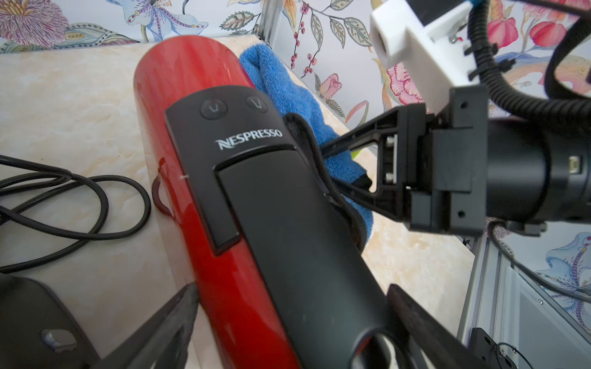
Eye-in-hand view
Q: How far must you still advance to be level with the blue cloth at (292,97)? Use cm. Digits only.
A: 9.9
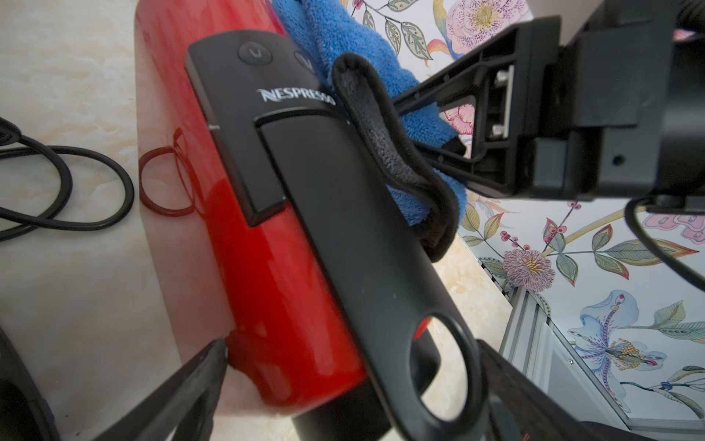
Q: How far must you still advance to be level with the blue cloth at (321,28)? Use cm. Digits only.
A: 8.2
